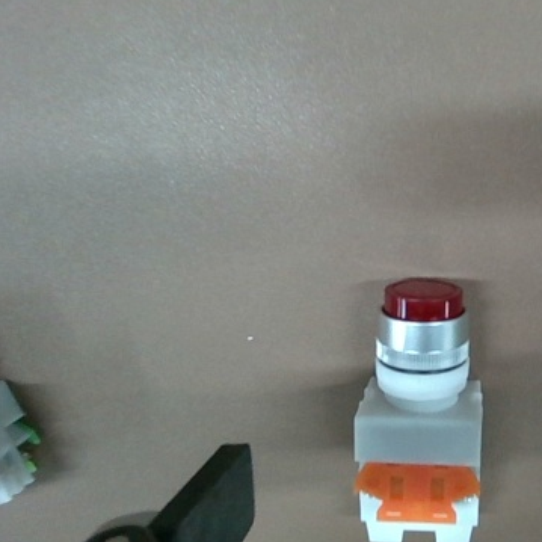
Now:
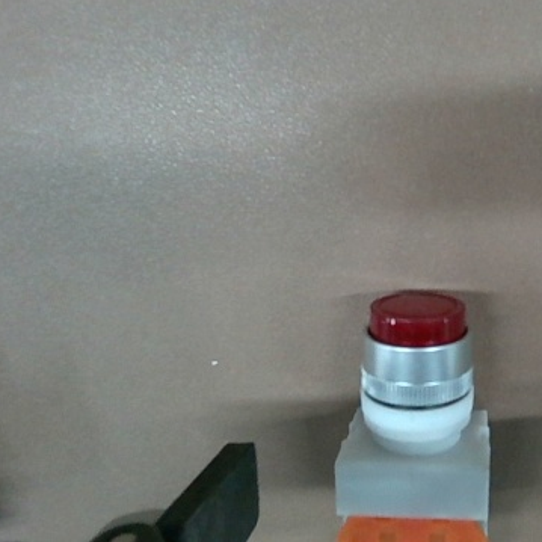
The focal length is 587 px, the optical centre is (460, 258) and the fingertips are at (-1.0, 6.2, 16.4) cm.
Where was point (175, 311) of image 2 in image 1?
[218, 294]
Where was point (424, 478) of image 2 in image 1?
[428, 431]
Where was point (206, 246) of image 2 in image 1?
[245, 239]
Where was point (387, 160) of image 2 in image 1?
[399, 169]
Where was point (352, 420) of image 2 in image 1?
[367, 386]
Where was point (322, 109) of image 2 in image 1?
[346, 126]
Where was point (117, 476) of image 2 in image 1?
[163, 435]
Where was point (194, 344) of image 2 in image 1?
[233, 322]
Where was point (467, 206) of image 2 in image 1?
[465, 208]
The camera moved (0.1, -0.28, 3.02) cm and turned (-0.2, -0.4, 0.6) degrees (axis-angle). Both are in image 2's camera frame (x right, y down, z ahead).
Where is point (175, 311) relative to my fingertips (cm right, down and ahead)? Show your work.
Match in image 1: (218, 294)
Lens distortion: small
Without the rotation = (218, 294) rotated by (0.2, 0.4, -0.6) degrees = (223, 294)
Shift in x = 223 - 175 = 48 px
Pixels from centre = 223 - 460 = -237 px
Depth = (focal length × move right - pixels from centre × move ahead) / shift = (587 × 0.1 - (-237) × 3.02) / 48 = (58.7 - (-715.74)) / 48 = 774.44 / 48 = 16.1 cm
Right of the camera = (x - centre x) × depth / focal length = (175 - 460) × 16.1 / 587 = -7.8 cm
Down from the camera = (y - centre y) × depth / focal length = (311 - 258) × 16.1 / 587 = 1.5 cm
From the fingertips = (right, down, depth) - fingertips = (-7.8, 1.5, 16.1) - (-1.0, 6.2, 16.4) = (-6.8, -4.7, -0.3) cm
Would closing now pinch that exact spot? no
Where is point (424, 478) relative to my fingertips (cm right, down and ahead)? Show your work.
Match in image 1: (428, 431)
Lens distortion: small
Without the rotation = (428, 431) rotated by (0.2, 0.4, -0.6) degrees = (434, 429)
Shift in y = 429 - 478 = -49 px
Pixels from centre = 429 - 258 = 171 px
Depth = (focal length × move down - pixels from centre × move ahead) / shift = (587 × (-0.28) - 171 × 3.02) / (-49) = (-164.36 - 516.42) / (-49) = -680.78 / (-49) = 13.9 cm
Right of the camera = (x - centre x) × depth / focal length = (424 - 460) × 13.9 / 587 = -0.9 cm
Down from the camera = (y - centre y) × depth / focal length = (478 - 258) × 13.9 / 587 = 5.2 cm
From the fingertips = (right, down, depth) - fingertips = (-0.9, 5.2, 13.9) - (-1.0, 6.2, 16.4) = (0.1, -1.0, -2.5) cm
Would closing now pinch that exact spot? maybe
